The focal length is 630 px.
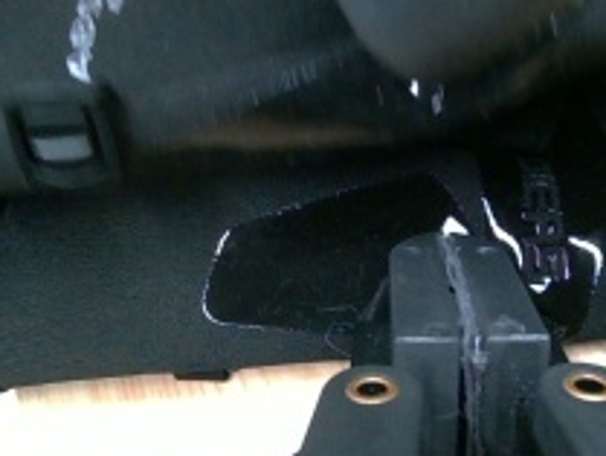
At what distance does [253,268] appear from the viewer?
0.139m

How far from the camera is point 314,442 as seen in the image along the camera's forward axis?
0.062 m

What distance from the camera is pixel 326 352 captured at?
131mm

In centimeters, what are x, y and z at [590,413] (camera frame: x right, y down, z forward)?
(3.0, 1.9, 6.2)

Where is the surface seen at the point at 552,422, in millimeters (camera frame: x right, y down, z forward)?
(26, 21, 63)

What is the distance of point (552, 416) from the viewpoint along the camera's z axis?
0.063 metres

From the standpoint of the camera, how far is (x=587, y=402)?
6.4 centimetres

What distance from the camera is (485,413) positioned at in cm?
7.5

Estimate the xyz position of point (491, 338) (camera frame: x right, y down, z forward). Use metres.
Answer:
(0.023, 0.013, 0.074)

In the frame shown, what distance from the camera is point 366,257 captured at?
0.447 feet

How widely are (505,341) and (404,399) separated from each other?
1.5 cm

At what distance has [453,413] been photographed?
0.077 m

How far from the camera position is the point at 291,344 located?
133mm
